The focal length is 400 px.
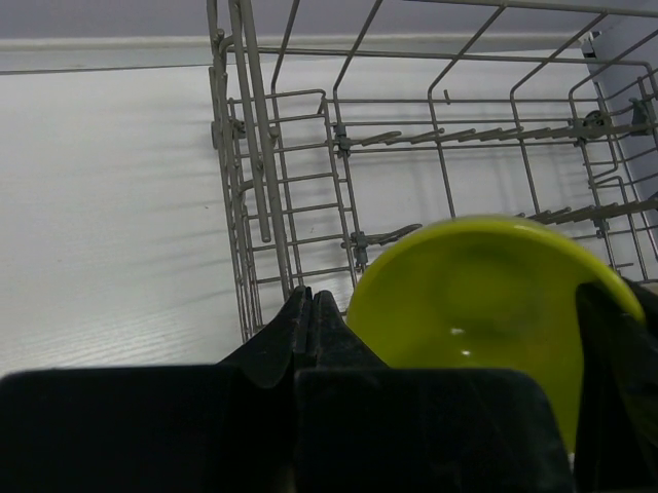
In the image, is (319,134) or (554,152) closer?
(319,134)

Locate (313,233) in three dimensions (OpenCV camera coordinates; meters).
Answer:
(-0.018, -0.018, 0.389)

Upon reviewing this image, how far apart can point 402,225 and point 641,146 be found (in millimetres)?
318

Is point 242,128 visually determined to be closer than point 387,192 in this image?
Yes

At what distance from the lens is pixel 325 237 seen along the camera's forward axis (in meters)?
0.37

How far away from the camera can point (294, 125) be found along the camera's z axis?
0.40 metres

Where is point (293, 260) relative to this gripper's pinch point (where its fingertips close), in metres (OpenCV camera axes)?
(-0.031, -0.008, 0.231)

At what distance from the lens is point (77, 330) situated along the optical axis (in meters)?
0.34

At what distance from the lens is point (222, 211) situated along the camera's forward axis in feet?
1.27

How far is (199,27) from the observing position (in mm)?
406

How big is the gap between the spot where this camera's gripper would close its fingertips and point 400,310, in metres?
0.06

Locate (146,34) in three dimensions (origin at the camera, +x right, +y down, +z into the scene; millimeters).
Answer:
(-186, -218, 399)

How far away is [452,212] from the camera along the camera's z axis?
0.43m

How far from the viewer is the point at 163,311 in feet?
1.17

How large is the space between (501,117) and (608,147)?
14.9 cm

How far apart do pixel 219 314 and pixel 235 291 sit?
0.085 ft

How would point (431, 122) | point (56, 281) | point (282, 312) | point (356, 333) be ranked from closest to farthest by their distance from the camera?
point (282, 312) → point (356, 333) → point (56, 281) → point (431, 122)

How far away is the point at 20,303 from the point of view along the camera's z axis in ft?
1.07

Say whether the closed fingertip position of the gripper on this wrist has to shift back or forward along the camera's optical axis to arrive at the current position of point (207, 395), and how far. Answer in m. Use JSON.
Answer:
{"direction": "back", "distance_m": 0.115}

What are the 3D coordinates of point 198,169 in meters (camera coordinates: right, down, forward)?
(-0.129, -0.079, 0.388)

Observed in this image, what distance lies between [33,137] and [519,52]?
56.7cm

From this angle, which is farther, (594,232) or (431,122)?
(594,232)

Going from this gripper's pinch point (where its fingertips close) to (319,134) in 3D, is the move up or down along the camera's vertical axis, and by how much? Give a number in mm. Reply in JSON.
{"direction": "up", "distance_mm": 134}

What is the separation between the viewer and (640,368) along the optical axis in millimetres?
109

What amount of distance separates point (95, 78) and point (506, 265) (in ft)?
1.32

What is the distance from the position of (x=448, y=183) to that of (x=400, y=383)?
0.42m

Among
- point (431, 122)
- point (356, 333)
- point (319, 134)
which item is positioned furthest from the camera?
point (431, 122)
